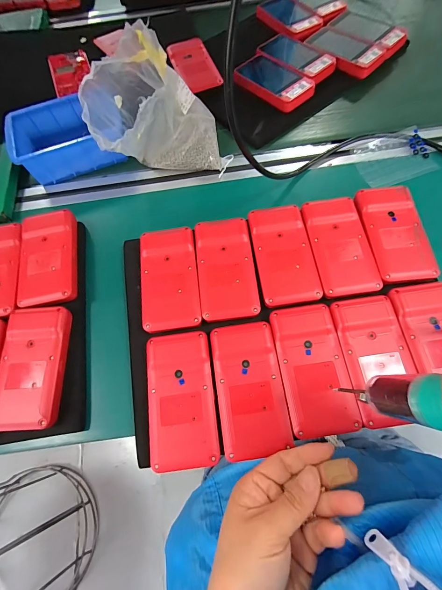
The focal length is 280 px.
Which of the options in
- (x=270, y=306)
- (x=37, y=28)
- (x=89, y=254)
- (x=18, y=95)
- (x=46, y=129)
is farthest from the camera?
(x=37, y=28)

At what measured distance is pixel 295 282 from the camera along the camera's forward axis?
0.30 m

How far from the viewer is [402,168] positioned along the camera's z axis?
373 mm

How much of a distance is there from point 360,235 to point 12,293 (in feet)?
1.30

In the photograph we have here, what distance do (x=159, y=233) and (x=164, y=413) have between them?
7.70 inches

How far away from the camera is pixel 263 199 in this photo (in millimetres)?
379

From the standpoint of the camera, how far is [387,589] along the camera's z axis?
0.15 metres

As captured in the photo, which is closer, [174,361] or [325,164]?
[174,361]

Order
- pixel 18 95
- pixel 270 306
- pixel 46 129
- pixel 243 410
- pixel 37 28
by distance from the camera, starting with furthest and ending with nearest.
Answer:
pixel 37 28 > pixel 18 95 > pixel 46 129 > pixel 270 306 > pixel 243 410

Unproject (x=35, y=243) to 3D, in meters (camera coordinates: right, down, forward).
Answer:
(-0.221, -0.061, 0.334)

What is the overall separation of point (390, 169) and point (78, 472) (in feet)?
3.78

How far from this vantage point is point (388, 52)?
444 millimetres

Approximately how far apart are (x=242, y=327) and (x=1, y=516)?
1.14 m

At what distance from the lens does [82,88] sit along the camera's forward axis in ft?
1.03

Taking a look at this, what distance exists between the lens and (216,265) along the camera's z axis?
1.019 ft

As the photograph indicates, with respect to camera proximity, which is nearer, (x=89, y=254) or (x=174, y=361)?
(x=174, y=361)

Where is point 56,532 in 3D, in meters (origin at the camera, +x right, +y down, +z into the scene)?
(-0.494, 0.713, 0.842)

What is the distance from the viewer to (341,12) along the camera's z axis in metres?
0.49

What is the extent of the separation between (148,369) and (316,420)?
16.4 centimetres

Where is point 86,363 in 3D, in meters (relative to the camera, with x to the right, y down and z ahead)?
(-0.147, 0.074, 0.306)

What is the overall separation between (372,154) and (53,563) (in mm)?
1281

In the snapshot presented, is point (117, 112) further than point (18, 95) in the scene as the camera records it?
No

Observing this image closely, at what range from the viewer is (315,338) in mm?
275
